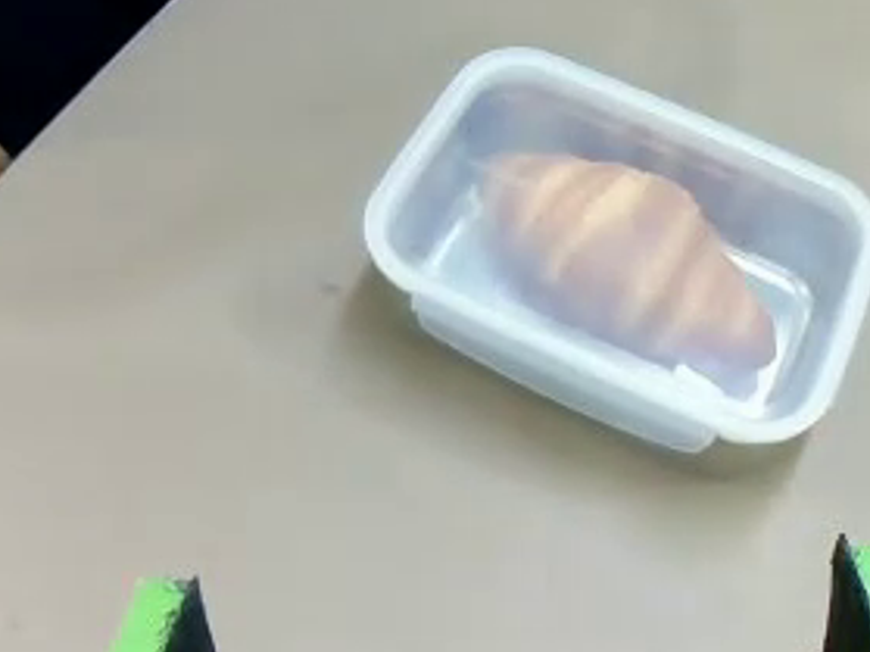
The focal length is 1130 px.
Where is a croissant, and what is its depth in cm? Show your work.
Location: (603, 241)
Opposite edges: (484, 194), (767, 316)
Span in pixels = sqrt((767 - 484)^2 + (316 - 194)^2) = 308 px
Real span ≈ 13.6 cm
Depth = focal length * real span / span in pixels = 1130 * 13.6 / 308 = 49.9 cm
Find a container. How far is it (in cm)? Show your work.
Location: (796, 226)
Opposite edges: (397, 159), (850, 353)
Span in pixels = sqrt((850 - 397)^2 + (353 - 159)^2) = 493 px
Real span ≈ 19.8 cm
Depth = focal length * real span / span in pixels = 1130 * 19.8 / 493 = 45.4 cm
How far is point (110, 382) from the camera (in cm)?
44.7
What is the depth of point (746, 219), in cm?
48.5
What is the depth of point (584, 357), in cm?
41.6
